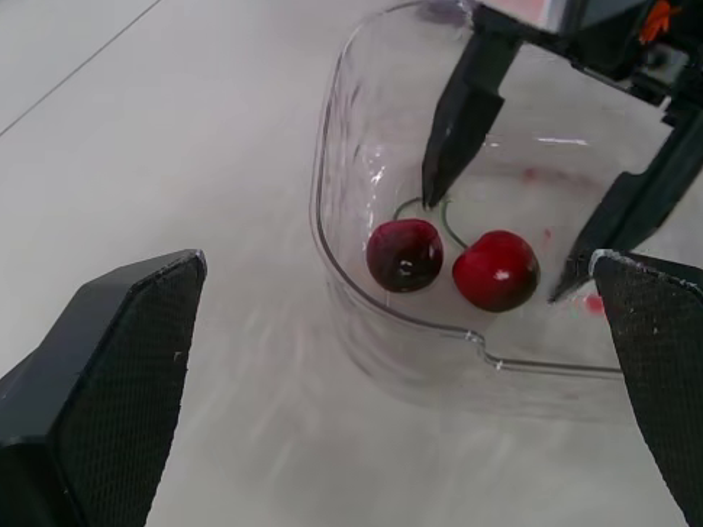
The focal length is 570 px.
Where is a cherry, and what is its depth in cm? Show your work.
Position in the image: (402, 248)
Edge pixels: (367, 255), (442, 255)
Apparent size = 442 - 367 = 75 px
Actual size ≈ 3.0 cm
Depth = focal length · actual size / apparent size = 570 · 3.0 / 75 = 22.8 cm
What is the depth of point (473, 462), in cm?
19.2
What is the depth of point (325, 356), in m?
0.22
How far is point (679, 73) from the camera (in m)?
0.15
